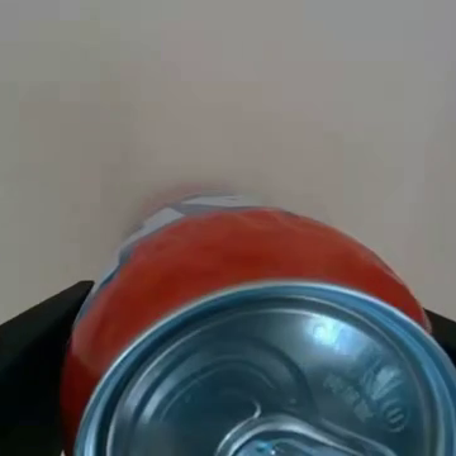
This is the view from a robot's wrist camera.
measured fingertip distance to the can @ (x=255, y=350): 1.7 in.
